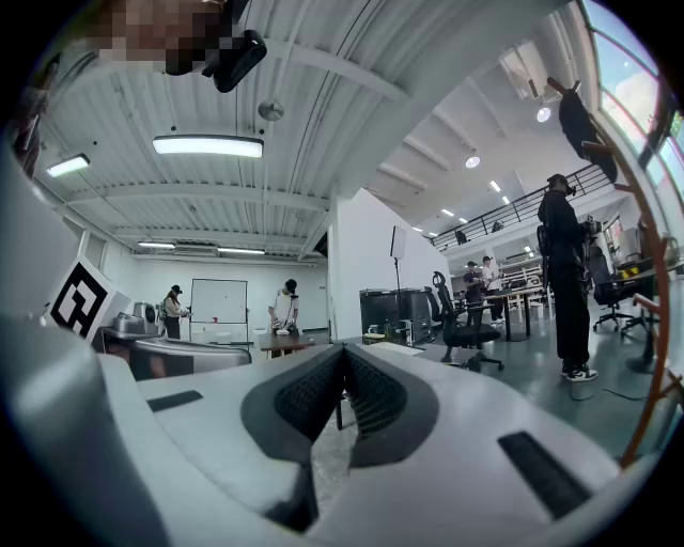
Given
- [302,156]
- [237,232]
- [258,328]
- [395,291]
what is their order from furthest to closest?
1. [258,328]
2. [237,232]
3. [395,291]
4. [302,156]

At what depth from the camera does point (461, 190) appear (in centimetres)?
544.4

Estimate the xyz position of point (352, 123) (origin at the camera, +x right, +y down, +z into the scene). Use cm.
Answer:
(6.6, -150.2, 133.8)

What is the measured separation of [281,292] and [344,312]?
137.8cm

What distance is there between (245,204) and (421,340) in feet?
12.703

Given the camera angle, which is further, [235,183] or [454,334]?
[235,183]

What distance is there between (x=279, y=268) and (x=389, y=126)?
4.546 metres

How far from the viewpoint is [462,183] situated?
5.311m

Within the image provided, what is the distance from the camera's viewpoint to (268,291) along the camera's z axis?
4.542 metres

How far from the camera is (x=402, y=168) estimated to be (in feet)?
19.052

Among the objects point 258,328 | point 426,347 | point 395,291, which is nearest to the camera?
point 426,347

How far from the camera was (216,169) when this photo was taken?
166.0 cm

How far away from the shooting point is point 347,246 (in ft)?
6.779

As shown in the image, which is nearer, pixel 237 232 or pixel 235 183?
pixel 235 183

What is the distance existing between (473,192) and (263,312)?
874.4 cm

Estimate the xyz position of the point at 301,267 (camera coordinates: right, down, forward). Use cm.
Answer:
(-140.0, -2.2, 504.7)

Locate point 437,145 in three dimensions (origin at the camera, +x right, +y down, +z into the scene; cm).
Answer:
(332.1, -443.5, 453.3)

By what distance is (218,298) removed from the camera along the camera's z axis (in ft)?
7.502

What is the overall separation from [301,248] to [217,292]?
240.4 centimetres

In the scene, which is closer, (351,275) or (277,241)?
(351,275)

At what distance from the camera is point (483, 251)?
186.69 inches

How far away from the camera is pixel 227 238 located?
334.2 cm

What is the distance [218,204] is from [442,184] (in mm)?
7878
